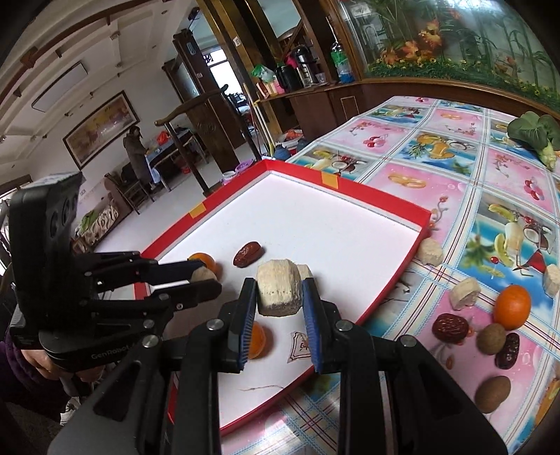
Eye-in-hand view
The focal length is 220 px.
**Is the width of the beige cut chunk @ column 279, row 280 under 4 centimeters? Reply YES or NO.**
YES.

**The location of the beige cut chunk @ column 279, row 280: how do I move the orange @ column 257, row 337 there, using the camera's left/right, up/down and forward/back? Round it.**
1 centimeter right / 5 centimeters up / 2 centimeters back.

